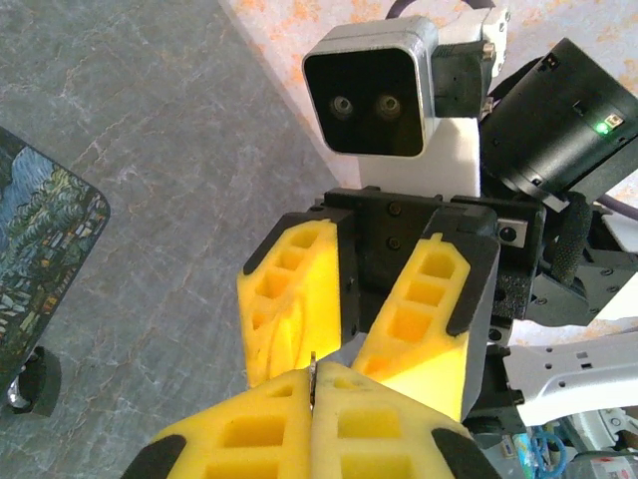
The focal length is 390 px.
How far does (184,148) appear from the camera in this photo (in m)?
0.39

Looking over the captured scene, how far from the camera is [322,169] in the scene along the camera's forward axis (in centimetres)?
61.9

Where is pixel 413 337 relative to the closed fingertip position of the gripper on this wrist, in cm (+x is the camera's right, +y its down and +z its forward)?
(2.7, -0.7, 1.9)

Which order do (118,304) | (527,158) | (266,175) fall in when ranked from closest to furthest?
(527,158), (118,304), (266,175)

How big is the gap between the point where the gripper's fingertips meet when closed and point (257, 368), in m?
0.03

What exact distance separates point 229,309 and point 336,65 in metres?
0.26

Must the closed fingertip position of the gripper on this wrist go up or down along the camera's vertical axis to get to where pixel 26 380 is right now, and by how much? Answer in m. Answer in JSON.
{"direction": "down", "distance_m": 0.032}

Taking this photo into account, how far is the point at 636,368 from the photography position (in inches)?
12.99

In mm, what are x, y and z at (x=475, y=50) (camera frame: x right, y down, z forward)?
(50, -59, 121)

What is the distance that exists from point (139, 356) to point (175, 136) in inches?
8.69

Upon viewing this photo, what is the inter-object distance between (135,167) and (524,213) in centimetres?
30.0

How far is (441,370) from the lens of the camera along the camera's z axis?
102 millimetres

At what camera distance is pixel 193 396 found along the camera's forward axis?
28.2 centimetres

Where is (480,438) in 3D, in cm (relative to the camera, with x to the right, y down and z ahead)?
(16.0, 19.0, 37.3)

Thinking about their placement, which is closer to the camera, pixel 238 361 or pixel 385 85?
pixel 385 85

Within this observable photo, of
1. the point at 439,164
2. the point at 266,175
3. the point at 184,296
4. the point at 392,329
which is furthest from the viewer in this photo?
the point at 266,175

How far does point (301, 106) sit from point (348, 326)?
1.822 ft

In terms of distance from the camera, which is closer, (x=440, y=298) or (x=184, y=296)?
(x=440, y=298)

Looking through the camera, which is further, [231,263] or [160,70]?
[160,70]

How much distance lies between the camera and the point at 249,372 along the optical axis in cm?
11.7

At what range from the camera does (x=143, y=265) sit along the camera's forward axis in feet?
0.97

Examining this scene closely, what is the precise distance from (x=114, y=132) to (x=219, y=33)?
0.30 meters

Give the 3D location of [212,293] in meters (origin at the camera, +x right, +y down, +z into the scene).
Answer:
(-0.087, 0.046, 0.339)

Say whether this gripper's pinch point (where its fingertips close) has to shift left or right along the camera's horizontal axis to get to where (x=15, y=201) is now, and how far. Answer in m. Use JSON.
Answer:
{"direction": "left", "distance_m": 0.135}

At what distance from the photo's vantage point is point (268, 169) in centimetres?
49.6

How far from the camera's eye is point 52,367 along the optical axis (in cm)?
20.6

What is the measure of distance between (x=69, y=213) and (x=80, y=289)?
3.28 inches
